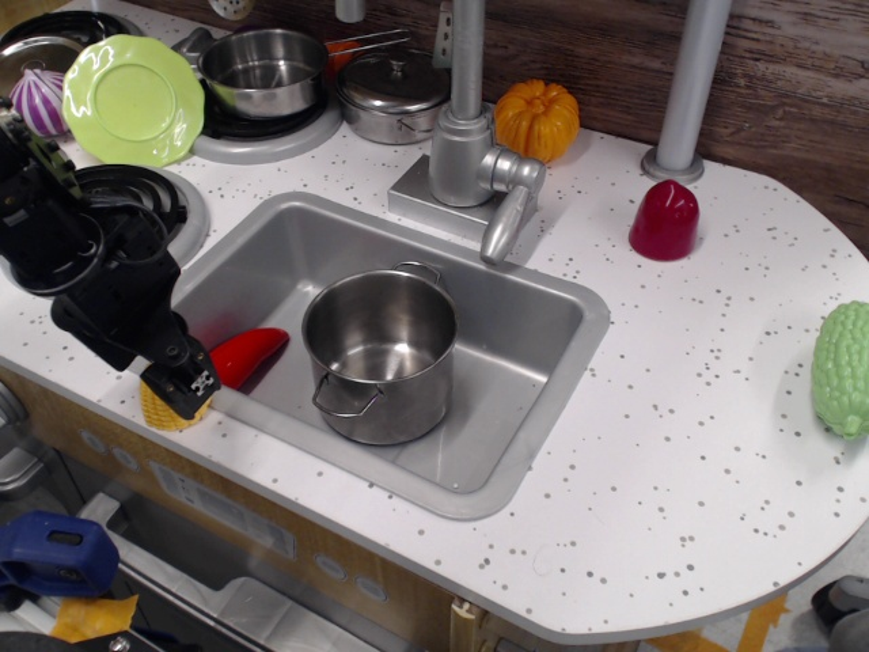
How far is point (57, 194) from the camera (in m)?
0.326
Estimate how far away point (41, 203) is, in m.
0.311
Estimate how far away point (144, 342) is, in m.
0.366
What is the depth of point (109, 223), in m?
0.348
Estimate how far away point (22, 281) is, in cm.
33.5
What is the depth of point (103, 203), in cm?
35.4
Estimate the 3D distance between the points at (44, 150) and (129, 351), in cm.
14.8
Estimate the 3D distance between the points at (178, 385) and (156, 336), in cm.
2.6
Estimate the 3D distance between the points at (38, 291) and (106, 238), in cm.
3.4
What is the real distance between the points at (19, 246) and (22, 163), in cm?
4.1
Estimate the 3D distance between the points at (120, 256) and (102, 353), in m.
0.091
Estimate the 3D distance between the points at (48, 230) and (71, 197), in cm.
1.5
